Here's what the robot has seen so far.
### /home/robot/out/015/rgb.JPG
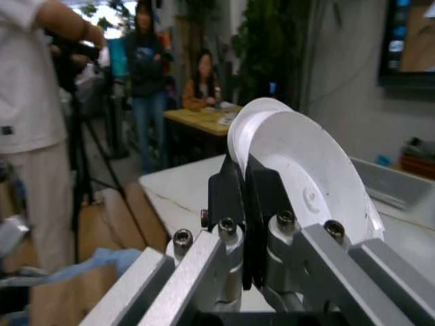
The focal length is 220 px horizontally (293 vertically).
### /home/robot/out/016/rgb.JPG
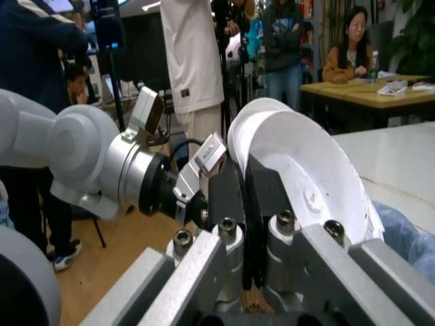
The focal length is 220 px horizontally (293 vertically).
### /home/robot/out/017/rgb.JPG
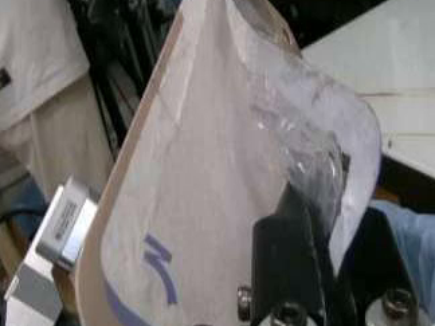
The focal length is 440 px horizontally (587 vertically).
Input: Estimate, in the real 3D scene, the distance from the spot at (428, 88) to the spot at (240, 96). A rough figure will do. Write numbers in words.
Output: Thirty-seven centimetres
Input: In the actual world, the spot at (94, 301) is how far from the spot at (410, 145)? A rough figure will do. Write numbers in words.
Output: Thirty-two centimetres
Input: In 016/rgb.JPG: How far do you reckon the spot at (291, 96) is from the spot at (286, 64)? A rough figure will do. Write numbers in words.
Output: Twenty-seven centimetres
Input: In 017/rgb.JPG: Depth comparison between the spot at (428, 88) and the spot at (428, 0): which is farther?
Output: The spot at (428, 0)
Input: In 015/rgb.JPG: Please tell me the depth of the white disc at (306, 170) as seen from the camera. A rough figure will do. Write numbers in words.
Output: Seventeen centimetres
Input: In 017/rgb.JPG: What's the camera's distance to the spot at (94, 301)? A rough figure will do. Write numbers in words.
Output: Fifteen centimetres
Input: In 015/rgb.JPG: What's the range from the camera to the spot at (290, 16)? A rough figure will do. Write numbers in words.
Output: Two hundred fifty-eight centimetres
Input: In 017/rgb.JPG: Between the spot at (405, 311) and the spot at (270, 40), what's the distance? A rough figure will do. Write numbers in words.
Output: Ten centimetres
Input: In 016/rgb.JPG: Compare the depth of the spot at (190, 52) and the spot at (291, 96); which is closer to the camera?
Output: The spot at (190, 52)
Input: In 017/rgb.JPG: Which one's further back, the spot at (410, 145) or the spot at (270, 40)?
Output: The spot at (410, 145)
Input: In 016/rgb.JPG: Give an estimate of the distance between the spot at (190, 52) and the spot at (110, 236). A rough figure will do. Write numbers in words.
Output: One hundred thirty-three centimetres
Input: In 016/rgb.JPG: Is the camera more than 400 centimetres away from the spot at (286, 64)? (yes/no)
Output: No
